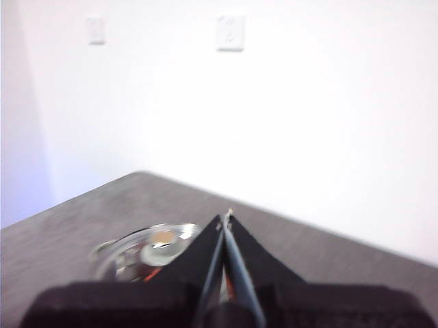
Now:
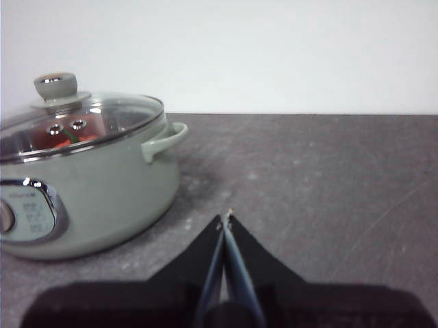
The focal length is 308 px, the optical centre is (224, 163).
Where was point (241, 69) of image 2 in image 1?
[300, 183]
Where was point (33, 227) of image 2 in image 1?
out of view
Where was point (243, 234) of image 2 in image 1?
on the gripper
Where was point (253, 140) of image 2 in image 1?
[300, 263]
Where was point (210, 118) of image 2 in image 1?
[265, 217]
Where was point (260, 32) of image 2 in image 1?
[323, 161]
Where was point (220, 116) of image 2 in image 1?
[274, 216]
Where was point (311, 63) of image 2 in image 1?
[365, 197]
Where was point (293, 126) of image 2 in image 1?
[338, 252]
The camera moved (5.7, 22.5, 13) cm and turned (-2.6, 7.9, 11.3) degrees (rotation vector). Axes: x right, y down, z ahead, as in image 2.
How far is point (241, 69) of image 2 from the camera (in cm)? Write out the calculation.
Same point in image 1: (300, 183)
Lens distortion: small
Corrected for the turn = (300, 183) rotated by (2.6, -7.9, -11.3) degrees = (257, 158)
Shift in y = 158 - 69 = 89 px
Pixels from centre = 158 - 163 = -5 px
Depth = (focal length × move down - pixels from centre × move ahead) / shift = (308 × 22.5 - (-5) × 13) / 89 = (6930 - (-65)) / 89 = 6995 / 89 = 78.6 cm
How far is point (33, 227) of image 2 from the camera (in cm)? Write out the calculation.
Same point in image 1: out of view, so can't triangulate
Depth ≈ 30.3 cm
